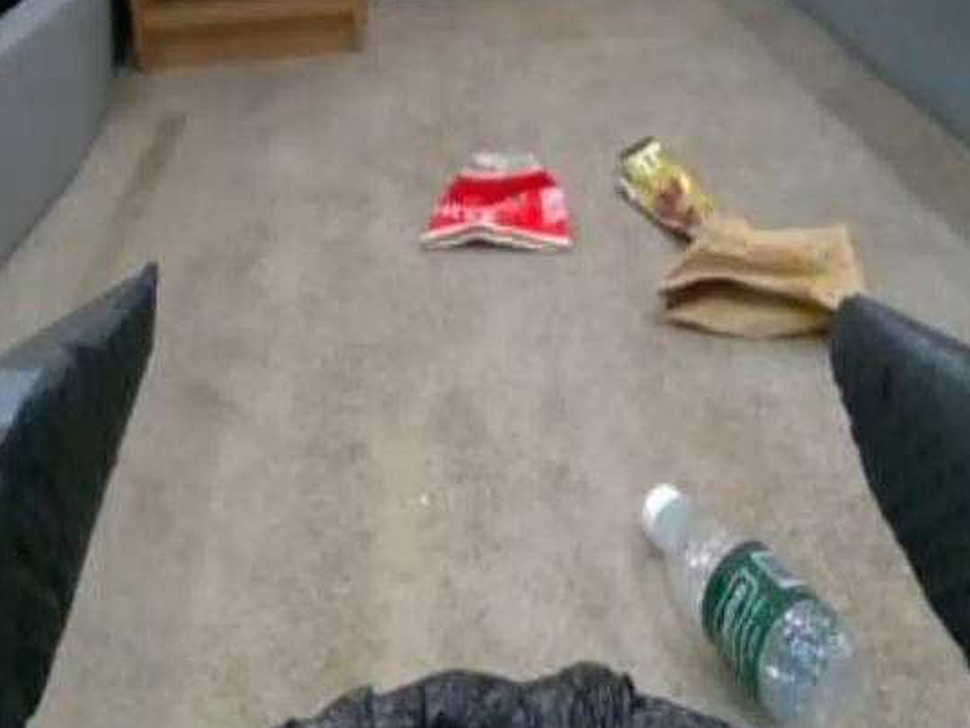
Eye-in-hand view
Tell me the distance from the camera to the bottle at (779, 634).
Looks like 50.8 cm.
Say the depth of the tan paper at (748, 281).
It's 83.2 cm away.
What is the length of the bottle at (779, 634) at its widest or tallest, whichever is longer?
around 17.1 cm
